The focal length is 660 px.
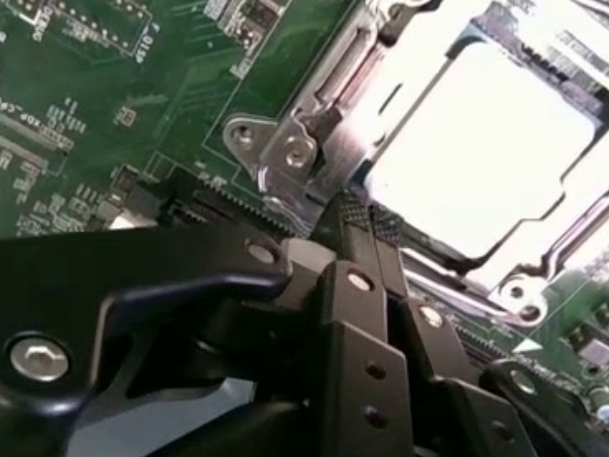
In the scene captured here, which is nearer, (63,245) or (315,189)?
(63,245)

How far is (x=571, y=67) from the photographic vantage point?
5.82 inches

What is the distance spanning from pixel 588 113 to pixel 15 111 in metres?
0.133

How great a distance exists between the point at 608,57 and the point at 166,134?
0.102m

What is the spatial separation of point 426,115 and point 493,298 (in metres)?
0.057

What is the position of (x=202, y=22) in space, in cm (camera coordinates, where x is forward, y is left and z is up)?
(14.8, 2.2, 4.5)

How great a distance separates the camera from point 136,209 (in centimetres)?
15.2

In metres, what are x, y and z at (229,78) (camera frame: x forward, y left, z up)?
(0.153, 0.017, 0.034)

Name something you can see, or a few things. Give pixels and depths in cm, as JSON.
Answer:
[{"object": "motherboard socket", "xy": [302, 136], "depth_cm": 15.4}, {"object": "cpu", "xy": [487, 136], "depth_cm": 15.1}]

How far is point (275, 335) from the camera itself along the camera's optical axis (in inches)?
4.33

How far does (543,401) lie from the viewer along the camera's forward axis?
0.369ft

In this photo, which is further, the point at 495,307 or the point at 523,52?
the point at 495,307

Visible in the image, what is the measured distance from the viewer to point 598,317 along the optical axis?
0.600ft

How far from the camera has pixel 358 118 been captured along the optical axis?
150mm

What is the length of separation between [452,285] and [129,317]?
110 mm

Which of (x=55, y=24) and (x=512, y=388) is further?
(x=55, y=24)

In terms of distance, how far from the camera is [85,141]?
0.161m

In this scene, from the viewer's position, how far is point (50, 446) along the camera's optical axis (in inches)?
2.73
